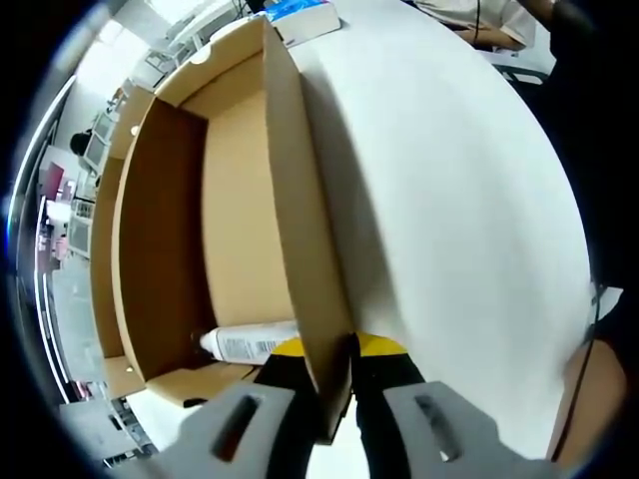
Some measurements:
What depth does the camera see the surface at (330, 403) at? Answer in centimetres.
6 centimetres
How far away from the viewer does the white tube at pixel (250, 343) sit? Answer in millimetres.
124 millimetres
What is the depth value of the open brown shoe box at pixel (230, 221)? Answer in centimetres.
17 centimetres
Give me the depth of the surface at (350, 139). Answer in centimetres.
16 centimetres
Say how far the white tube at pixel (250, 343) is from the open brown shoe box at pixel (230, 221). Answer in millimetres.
108 millimetres
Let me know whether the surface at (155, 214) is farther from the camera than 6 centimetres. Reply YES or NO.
YES
